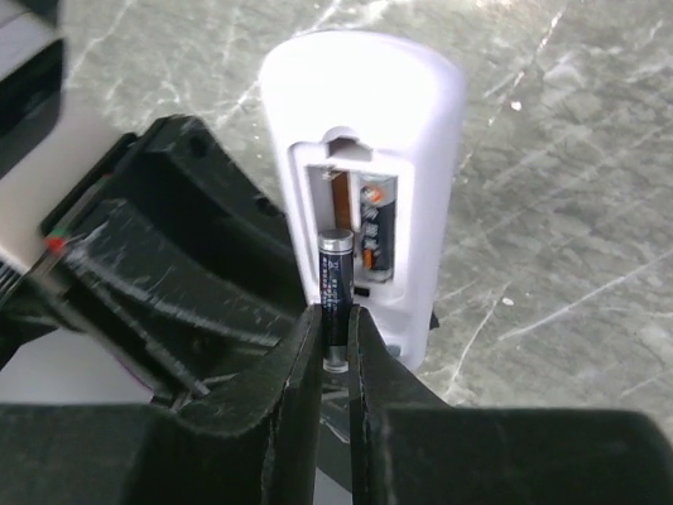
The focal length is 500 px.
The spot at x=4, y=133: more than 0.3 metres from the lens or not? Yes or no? No.
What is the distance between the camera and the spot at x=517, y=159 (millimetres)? Around 342 millimetres.
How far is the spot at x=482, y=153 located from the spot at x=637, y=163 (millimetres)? Around 99 millimetres.
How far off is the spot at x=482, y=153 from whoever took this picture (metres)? Around 0.351 metres.
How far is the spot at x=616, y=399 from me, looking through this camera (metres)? Around 0.359 metres.
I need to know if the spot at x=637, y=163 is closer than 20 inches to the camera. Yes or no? Yes.
